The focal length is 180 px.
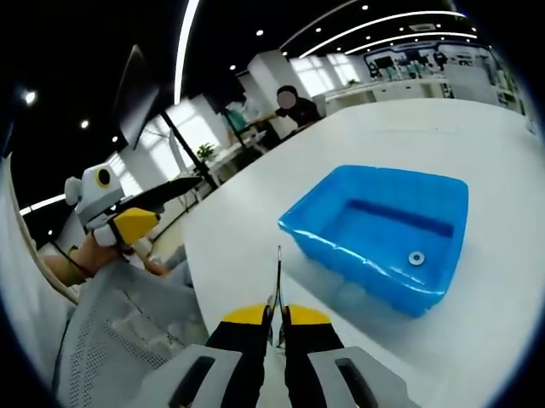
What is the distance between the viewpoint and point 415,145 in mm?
259

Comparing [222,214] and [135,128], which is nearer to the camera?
[222,214]

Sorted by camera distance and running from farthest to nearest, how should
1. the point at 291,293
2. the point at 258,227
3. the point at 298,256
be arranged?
the point at 258,227 → the point at 298,256 → the point at 291,293

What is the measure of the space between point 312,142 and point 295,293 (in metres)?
0.558

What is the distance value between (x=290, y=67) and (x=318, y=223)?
175.63 inches

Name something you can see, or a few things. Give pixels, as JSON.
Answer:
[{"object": "tweezers", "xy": [278, 277]}]

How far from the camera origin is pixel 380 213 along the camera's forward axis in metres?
0.188

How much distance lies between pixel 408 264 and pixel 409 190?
7.7cm

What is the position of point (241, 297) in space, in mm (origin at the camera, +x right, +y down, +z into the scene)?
(-41, 97, 202)

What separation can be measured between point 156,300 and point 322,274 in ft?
0.723

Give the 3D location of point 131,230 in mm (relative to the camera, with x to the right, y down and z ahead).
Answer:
(-112, 10, 108)

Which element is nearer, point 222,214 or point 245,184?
point 222,214

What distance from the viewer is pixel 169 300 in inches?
8.09

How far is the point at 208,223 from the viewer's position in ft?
1.487

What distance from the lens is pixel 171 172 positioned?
3.496 meters

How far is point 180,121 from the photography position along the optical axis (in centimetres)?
331.8

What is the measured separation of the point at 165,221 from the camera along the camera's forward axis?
372.7 centimetres

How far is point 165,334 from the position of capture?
0.152m
